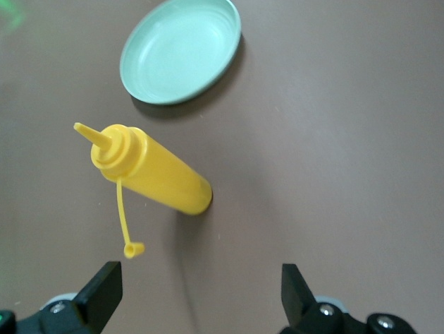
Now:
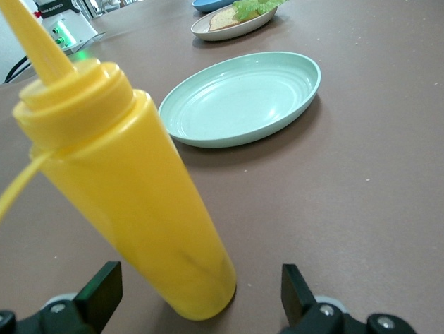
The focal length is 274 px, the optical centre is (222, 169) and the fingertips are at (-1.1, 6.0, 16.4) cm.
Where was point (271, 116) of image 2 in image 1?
[213, 62]
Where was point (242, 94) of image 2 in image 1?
[185, 40]
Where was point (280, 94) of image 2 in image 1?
[213, 36]
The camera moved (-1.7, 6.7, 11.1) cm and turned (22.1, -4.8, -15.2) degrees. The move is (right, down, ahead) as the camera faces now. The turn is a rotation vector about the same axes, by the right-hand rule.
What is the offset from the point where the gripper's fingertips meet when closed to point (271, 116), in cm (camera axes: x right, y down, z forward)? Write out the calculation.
Same point in image 1: (213, 62)
Lens distortion: small
Without the rotation = (213, 62) rotated by (-22.1, 4.8, 15.2) degrees = (249, 176)
Parallax in y = 176 - 116 = 60 px
Pixels from centre = 176 - 169 = 7 px
Depth = (focal length · move down - pixels from centre · move ahead) / parallax = (274 · 6.7 - 7 · 11.1) / 60 = (1835.8 - 77.7) / 60 = 1758.1 / 60 = 29.3 cm
Right of the camera = (x - centre x) · depth / focal length = (271 - 222) · 29.3 / 274 = 5.2 cm
Down from the camera = (y - centre y) · depth / focal length = (116 - 169) · 29.3 / 274 = -5.7 cm
Offset = (right, down, depth) - fingertips = (5.2, -5.7, 29.3) - (-1.1, 6.0, 16.4) = (6.3, -11.7, 12.9) cm
Would the fingertips close on that exact spot? no
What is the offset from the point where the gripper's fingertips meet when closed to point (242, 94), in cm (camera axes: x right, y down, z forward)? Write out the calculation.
Same point in image 1: (185, 40)
Lens distortion: small
Without the rotation = (185, 40) rotated by (-22.1, 4.8, 15.2) degrees = (229, 152)
Parallax in y = 152 - 94 = 58 px
Pixels from centre = 152 - 169 = -17 px
Depth = (focal length · move down - pixels from centre · move ahead) / parallax = (274 · 6.7 - (-17) · 11.1) / 58 = (1835.8 - (-188.7)) / 58 = 2024.5 / 58 = 34.9 cm
Right of the camera = (x - centre x) · depth / focal length = (242 - 222) · 34.9 / 274 = 2.5 cm
Down from the camera = (y - centre y) · depth / focal length = (94 - 169) · 34.9 / 274 = -9.6 cm
Offset = (right, down, depth) - fingertips = (2.5, -9.6, 34.9) - (-1.1, 6.0, 16.4) = (3.6, -15.6, 18.5) cm
Would the fingertips close on that exact spot? no
